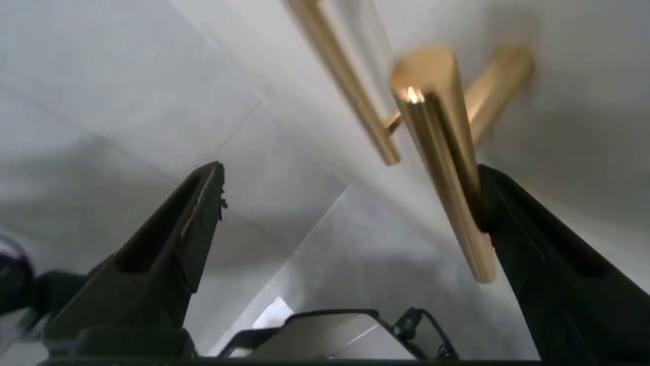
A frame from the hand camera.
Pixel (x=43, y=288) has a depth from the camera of 44 centimetres.
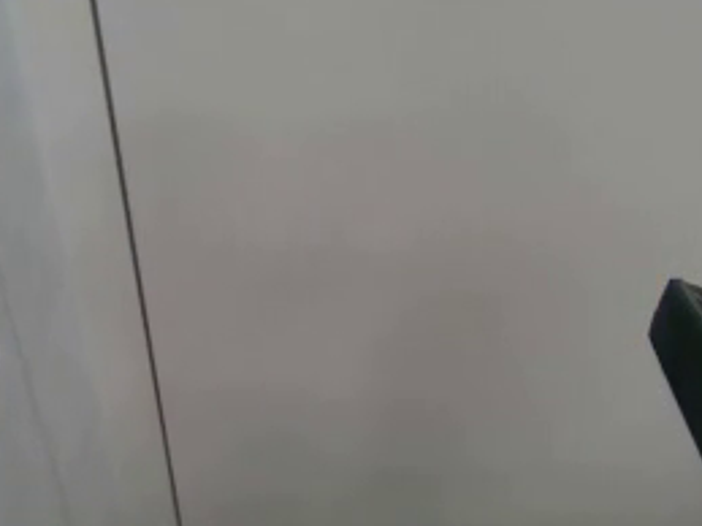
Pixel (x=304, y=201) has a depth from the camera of 39 centimetres.
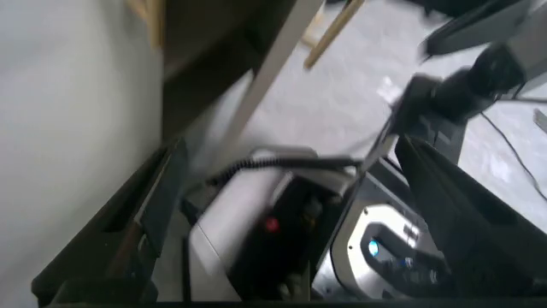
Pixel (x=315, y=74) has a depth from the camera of 107 centimetres.
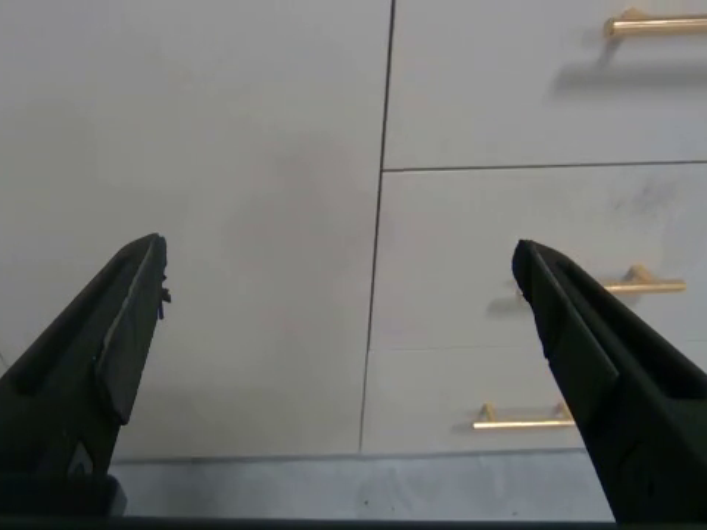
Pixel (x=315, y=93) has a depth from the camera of 32 centimetres.
